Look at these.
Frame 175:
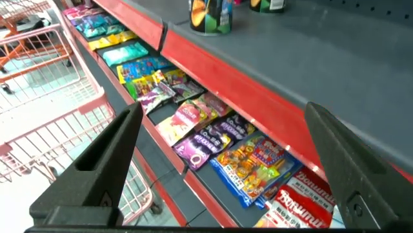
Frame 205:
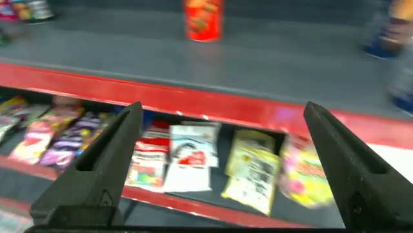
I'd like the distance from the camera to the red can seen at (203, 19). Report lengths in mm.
392 millimeters, roughly.
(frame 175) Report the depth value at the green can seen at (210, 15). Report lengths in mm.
That's 282 millimeters.
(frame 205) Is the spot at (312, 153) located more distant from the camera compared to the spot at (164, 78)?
Yes
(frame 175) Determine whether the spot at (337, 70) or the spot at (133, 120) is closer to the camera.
That would be the spot at (133, 120).
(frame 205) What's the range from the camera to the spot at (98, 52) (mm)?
I'd estimate 397 millimeters.
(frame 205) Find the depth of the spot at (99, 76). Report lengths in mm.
It's roughly 334 millimeters from the lens.
